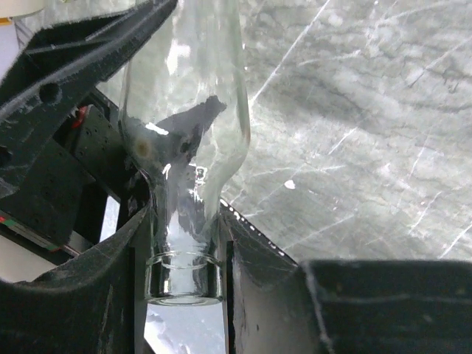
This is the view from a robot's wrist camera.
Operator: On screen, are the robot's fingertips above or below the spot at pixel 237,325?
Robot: Above
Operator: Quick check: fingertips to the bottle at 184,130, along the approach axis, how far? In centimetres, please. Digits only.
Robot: 1.4
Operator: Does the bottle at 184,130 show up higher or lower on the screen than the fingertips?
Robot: Higher
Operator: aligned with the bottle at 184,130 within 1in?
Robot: No
